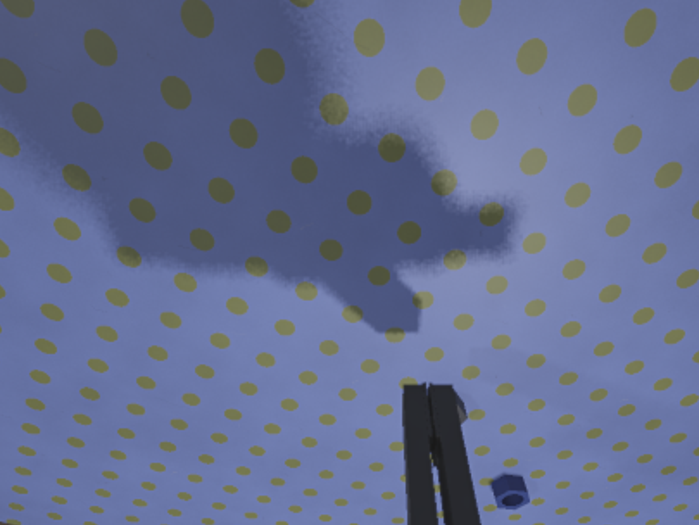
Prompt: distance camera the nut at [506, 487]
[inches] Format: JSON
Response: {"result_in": 8.0}

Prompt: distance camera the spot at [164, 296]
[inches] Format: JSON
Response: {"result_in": 6.6}

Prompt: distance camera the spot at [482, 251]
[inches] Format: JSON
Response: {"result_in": 5.9}

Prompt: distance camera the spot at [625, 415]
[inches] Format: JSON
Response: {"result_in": 7.3}

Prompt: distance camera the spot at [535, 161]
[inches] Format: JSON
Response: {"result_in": 5.3}

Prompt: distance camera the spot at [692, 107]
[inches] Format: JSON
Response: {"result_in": 4.9}

